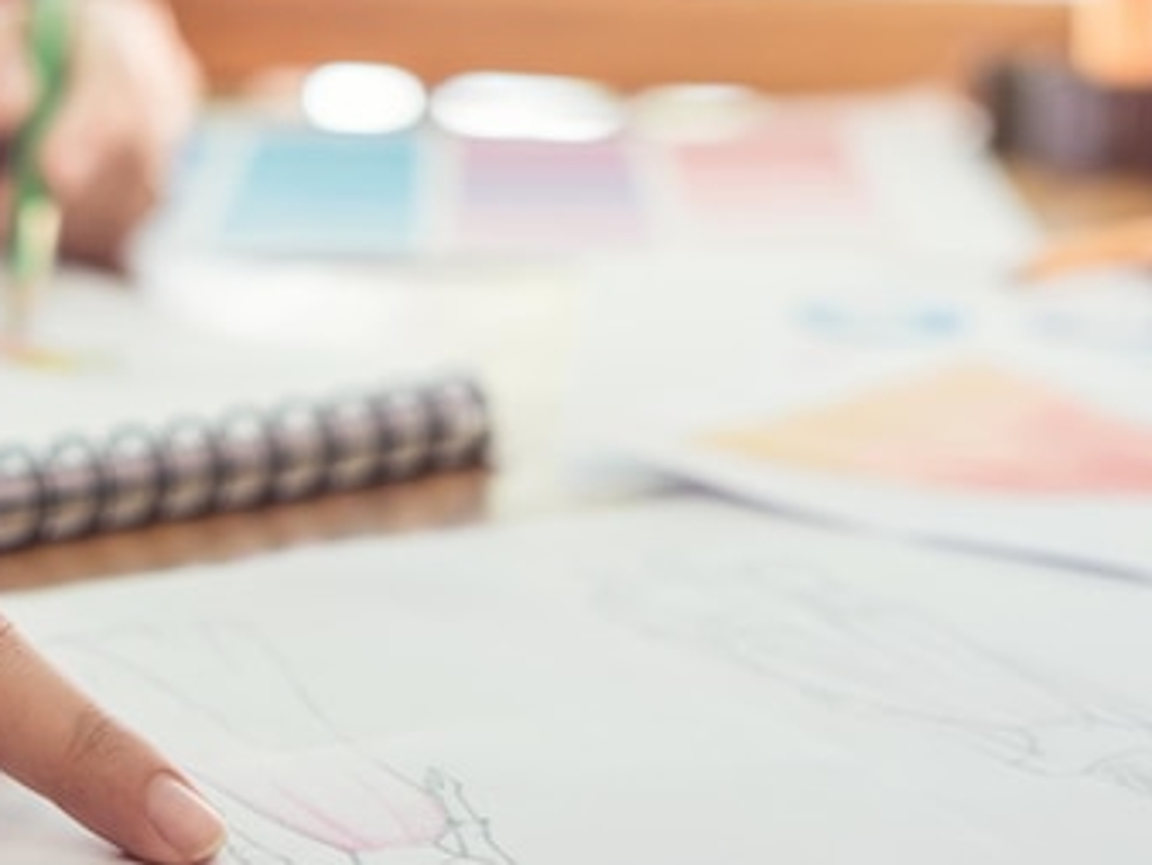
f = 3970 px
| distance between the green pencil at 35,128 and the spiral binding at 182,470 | 0.192m |
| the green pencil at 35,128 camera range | 1.039m |
